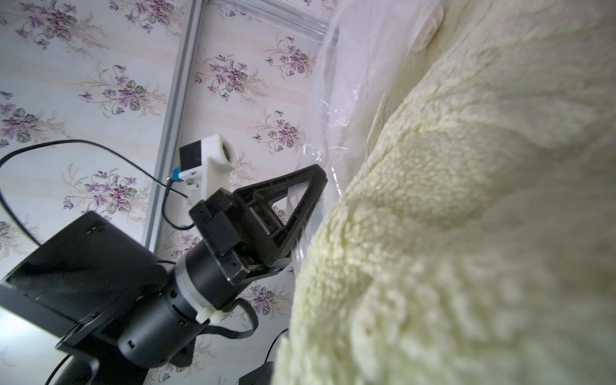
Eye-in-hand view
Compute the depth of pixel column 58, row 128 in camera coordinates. approx. 47.7 centimeters
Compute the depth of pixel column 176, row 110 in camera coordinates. approx. 52.0 centimeters
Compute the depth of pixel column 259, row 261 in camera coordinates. approx. 16.2 centimeters
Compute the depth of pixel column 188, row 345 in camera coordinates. approx. 19.3 centimeters
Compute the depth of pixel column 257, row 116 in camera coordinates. approx. 60.7 centimeters
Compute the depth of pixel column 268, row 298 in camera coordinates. approx. 58.3 centimeters
